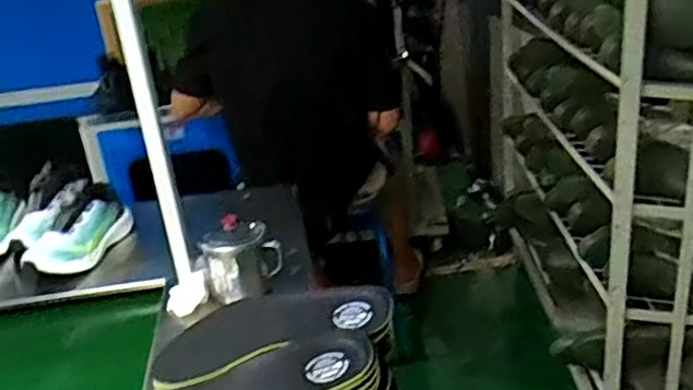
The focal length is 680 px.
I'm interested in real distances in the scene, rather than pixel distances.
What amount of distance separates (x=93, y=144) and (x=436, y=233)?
1251 millimetres

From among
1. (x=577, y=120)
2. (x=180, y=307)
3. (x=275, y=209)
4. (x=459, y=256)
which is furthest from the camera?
(x=459, y=256)

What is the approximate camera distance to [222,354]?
0.818 meters

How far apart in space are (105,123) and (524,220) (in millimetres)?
1389

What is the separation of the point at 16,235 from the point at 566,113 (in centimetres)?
126.2

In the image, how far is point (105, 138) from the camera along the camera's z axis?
2.240 metres

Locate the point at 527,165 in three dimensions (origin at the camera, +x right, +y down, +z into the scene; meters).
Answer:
(0.539, -0.088, 2.043)

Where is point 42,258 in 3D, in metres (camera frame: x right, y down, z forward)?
(-0.490, 0.102, 1.100)

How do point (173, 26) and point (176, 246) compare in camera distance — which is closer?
point (176, 246)

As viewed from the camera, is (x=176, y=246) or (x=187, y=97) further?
(x=187, y=97)

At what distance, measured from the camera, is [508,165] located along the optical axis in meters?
2.278

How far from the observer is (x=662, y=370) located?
1470 millimetres

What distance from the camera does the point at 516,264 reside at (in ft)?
8.490

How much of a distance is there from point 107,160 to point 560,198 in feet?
4.660

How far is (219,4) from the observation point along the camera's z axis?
1.822 meters

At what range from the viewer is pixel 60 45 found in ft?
7.975

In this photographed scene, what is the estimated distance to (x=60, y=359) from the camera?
3.356 feet

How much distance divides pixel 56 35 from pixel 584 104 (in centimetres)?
181.0

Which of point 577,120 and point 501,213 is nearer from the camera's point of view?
point 577,120

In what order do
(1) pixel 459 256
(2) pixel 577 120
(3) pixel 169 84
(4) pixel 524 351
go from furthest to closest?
(1) pixel 459 256
(3) pixel 169 84
(4) pixel 524 351
(2) pixel 577 120

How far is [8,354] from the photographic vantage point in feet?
3.511

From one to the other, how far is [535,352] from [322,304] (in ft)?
3.818

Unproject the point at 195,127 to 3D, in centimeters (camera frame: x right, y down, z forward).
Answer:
(-47.6, -21.3, 215.1)
